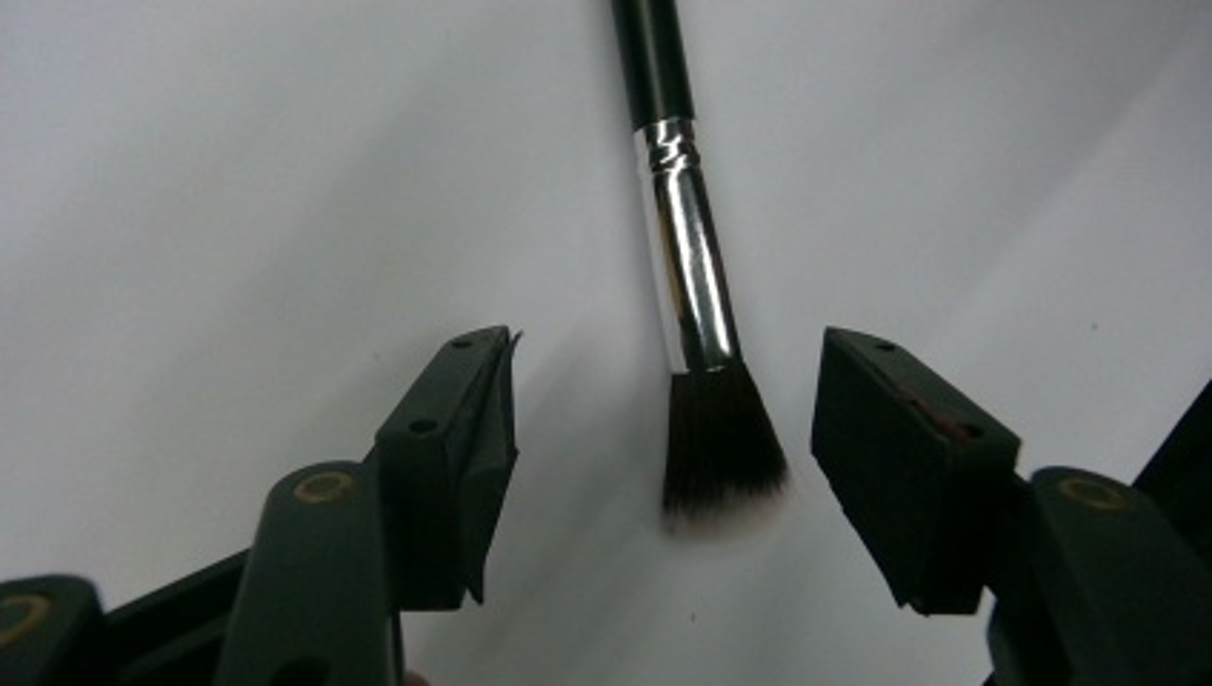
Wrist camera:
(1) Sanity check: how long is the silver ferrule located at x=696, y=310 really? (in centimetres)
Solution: 4.5
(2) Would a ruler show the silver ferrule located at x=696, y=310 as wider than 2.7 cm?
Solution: no
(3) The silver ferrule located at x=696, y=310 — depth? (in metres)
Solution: 0.114
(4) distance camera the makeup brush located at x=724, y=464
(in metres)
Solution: 0.113
